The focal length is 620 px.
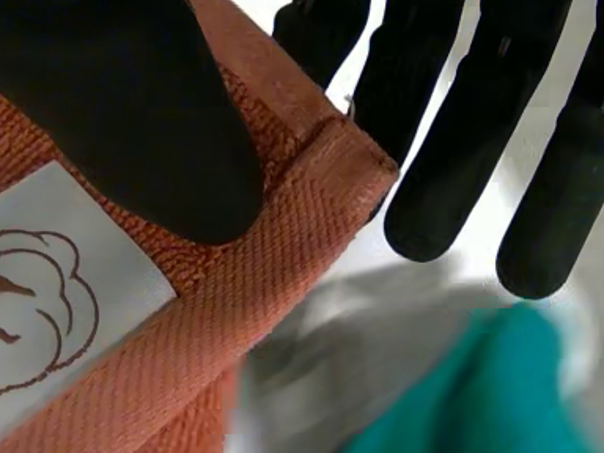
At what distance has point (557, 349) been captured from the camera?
29.5 centimetres

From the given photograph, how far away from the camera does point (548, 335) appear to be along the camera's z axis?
0.30m

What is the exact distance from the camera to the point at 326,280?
0.37m

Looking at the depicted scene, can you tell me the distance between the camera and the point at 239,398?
0.29 m

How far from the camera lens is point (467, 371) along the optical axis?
29.1cm

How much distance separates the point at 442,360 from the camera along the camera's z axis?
0.31 meters

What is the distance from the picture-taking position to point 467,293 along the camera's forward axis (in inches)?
14.63

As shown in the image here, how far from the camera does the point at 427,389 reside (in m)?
0.29

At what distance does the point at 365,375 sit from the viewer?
0.27m
